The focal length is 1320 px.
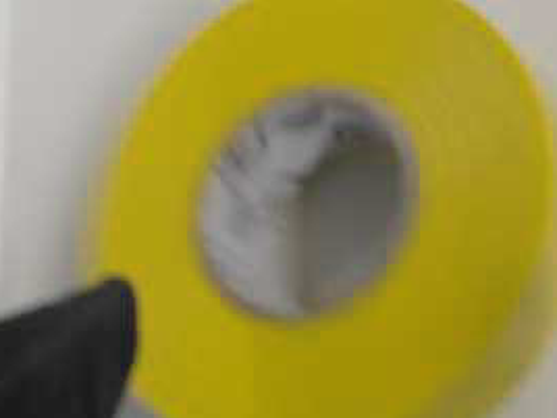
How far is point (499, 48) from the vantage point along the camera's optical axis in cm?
17.0

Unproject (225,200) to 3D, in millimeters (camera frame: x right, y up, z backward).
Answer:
(-8, 1, -190)

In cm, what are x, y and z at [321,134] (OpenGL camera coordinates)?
(0.6, 1.1, -19.3)

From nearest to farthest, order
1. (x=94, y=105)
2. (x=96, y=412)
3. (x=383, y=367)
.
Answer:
(x=96, y=412)
(x=383, y=367)
(x=94, y=105)

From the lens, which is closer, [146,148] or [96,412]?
[96,412]

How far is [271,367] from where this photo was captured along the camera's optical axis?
174 millimetres

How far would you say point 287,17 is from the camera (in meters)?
0.186

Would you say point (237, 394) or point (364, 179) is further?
point (364, 179)

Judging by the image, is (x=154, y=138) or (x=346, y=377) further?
(x=154, y=138)

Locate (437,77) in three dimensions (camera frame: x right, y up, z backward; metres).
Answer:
(0.021, 0.017, -0.173)

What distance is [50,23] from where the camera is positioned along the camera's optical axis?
23.8cm

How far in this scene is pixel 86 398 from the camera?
0.461 feet

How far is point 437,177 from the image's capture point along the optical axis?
6.68 inches

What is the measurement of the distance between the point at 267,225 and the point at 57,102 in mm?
56

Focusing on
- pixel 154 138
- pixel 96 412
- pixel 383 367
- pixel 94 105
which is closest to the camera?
pixel 96 412

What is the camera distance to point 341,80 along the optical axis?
0.179 metres

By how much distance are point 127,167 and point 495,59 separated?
5.7cm

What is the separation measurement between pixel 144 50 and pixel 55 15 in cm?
1.9

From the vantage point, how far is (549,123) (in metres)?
0.166

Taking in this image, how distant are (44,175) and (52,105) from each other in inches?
0.50

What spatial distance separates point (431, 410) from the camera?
0.167 metres
